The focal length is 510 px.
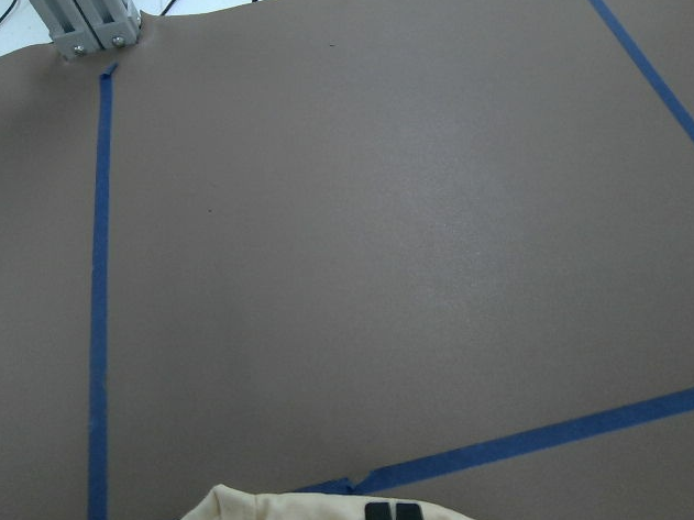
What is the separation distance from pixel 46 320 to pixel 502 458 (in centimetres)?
27.4

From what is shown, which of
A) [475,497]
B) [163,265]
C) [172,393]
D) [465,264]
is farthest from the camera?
[163,265]

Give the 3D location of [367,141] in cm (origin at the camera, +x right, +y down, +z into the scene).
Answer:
(1.5, -8.4, 35.7)

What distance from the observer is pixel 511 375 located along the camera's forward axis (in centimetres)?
26.8

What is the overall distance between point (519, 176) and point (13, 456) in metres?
0.337

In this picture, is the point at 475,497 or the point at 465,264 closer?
the point at 475,497

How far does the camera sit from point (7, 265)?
1.099 feet

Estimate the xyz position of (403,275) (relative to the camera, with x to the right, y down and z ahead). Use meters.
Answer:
(0.033, 0.009, 0.303)

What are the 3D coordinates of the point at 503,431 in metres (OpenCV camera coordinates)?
(0.078, 0.086, 0.255)

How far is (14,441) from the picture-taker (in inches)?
10.89

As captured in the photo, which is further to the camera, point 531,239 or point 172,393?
point 531,239

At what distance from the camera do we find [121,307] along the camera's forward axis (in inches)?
12.25

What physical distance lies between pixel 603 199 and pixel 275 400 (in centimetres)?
23.1

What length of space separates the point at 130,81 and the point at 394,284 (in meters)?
0.281

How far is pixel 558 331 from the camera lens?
0.277m

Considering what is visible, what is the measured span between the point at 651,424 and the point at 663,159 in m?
0.172

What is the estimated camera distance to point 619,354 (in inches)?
10.53

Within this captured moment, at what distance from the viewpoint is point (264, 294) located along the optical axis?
30.6 centimetres

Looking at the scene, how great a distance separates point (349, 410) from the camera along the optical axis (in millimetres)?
267

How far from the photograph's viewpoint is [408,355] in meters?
0.278

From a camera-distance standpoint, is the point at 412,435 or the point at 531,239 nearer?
the point at 412,435

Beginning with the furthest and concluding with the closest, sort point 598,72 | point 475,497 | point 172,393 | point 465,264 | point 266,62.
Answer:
point 266,62 > point 598,72 > point 465,264 > point 172,393 > point 475,497

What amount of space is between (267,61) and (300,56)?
27 millimetres
